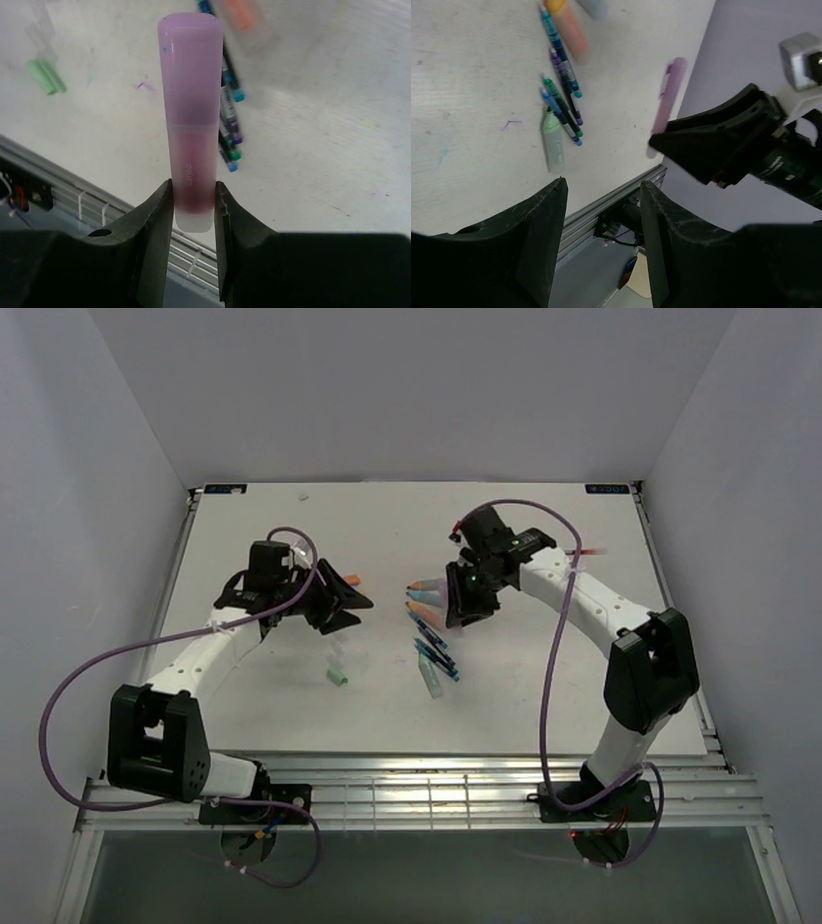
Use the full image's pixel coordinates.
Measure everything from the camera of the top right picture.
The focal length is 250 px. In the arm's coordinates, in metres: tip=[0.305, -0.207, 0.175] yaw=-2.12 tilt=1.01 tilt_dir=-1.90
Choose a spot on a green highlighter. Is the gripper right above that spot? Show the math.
Green highlighter: pixel (553, 142)
Where the gripper would land: (453, 112)
Gap right in the image ≈ 0.091 m
Gap up in the image ≈ -0.084 m
Image right, in the arm's axes = (cos(yaw), sin(yaw)) = (cos(-2.12), sin(-2.12)) = (-0.522, -0.853)
Image up, in the arm's axes = (-sin(yaw), cos(yaw)) = (0.853, -0.522)
Move = gap right * image right + gap up * image up = 0.091 * (-0.522, -0.853) + (-0.084) * (0.853, -0.522) = (-0.119, -0.034) m
Goal = tip + move = (0.305, -0.207) + (-0.119, -0.034) = (0.186, -0.241) m
Distance to move = sqrt((-0.119)^2 + (-0.034)^2) = 0.124 m
Lined up (within 0.02 m)? 0.124 >= 0.02, so no
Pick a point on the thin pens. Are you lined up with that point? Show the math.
Thin pens: pixel (566, 88)
Where the gripper would land: (453, 112)
Gap right in the image ≈ 0.129 m
Gap up in the image ≈ -0.028 m, after correcting for the viewing angle (in raw pixels, the point is above the landing spot)
Image right, in the arm's axes = (cos(yaw), sin(yaw)) = (cos(-2.12), sin(-2.12)) = (-0.522, -0.853)
Image up, in the arm's axes = (-sin(yaw), cos(yaw)) = (0.853, -0.522)
Move = gap right * image right + gap up * image up = 0.129 * (-0.522, -0.853) + (-0.028) * (0.853, -0.522) = (-0.091, -0.095) m
Goal = tip + move = (0.305, -0.207) + (-0.091, -0.095) = (0.214, -0.302) m
Distance to move = sqrt((-0.091)^2 + (-0.095)^2) = 0.132 m
Lined up (within 0.02 m)? 0.132 >= 0.02, so no
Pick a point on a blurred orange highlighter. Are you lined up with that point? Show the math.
Blurred orange highlighter: pixel (571, 31)
Where the gripper would land: (453, 112)
Gap right in the image ≈ 0.139 m
Gap up in the image ≈ 0.038 m
Image right, in the arm's axes = (cos(yaw), sin(yaw)) = (cos(-2.12), sin(-2.12)) = (-0.522, -0.853)
Image up, in the arm's axes = (-sin(yaw), cos(yaw)) = (0.853, -0.522)
Move = gap right * image right + gap up * image up = 0.139 * (-0.522, -0.853) + 0.038 * (0.853, -0.522) = (-0.040, -0.138) m
Goal = tip + move = (0.305, -0.207) + (-0.040, -0.138) = (0.265, -0.345) m
Distance to move = sqrt((-0.040)^2 + (-0.138)^2) = 0.144 m
Lined up (within 0.02 m)? 0.144 >= 0.02, so no
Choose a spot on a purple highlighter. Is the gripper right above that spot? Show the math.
Purple highlighter: pixel (665, 102)
Where the gripper would land: (453, 112)
Gap right in the image ≈ 0.144 m
Gap up in the image ≈ -0.016 m, after correcting for the viewing angle (in raw pixels, the point is above the landing spot)
Image right, in the arm's axes = (cos(yaw), sin(yaw)) = (cos(-2.12), sin(-2.12)) = (-0.522, -0.853)
Image up, in the arm's axes = (-sin(yaw), cos(yaw)) = (0.853, -0.522)
Move = gap right * image right + gap up * image up = 0.144 * (-0.522, -0.853) + (-0.016) * (0.853, -0.522) = (-0.089, -0.114) m
Goal = tip + move = (0.305, -0.207) + (-0.089, -0.114) = (0.216, -0.321) m
Distance to move = sqrt((-0.089)^2 + (-0.114)^2) = 0.145 m
Lined up (within 0.02 m)? 0.145 >= 0.02, so no
